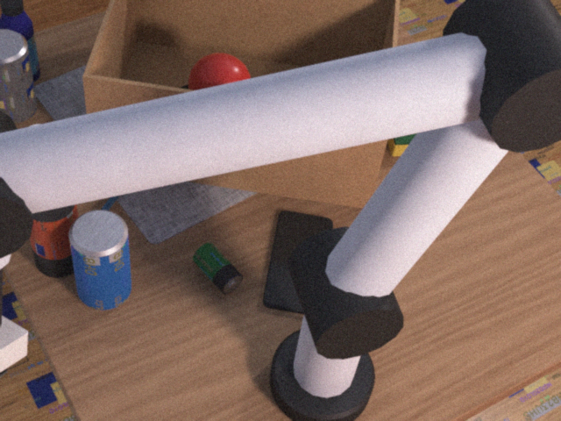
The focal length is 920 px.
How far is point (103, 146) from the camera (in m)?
0.719
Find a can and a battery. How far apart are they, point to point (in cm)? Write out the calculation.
Can: at (101, 259), depth ≈ 103.3 cm
Battery: at (217, 267), depth ≈ 113.8 cm
Gap across the image ≈ 12.4 cm
Depth gap = 113.8 - 103.3 = 10.5 cm
Total distance = √(gap across the image² + depth gap²) = √(12.4² + 10.5²) = 16.2 cm
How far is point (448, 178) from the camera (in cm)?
76.7
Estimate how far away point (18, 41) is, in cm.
121.9
